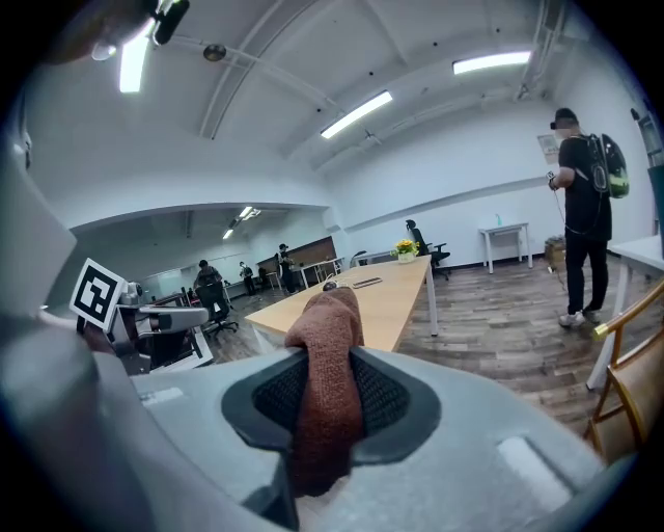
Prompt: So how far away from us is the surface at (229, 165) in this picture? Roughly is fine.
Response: approx. 201 cm

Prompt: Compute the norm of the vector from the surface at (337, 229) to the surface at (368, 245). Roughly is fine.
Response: approx. 95 cm

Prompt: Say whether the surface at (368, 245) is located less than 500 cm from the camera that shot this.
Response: yes

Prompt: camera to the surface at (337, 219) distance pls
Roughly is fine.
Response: approx. 396 cm

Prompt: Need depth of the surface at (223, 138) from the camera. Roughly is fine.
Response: approx. 188 cm

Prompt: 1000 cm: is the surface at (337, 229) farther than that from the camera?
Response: no

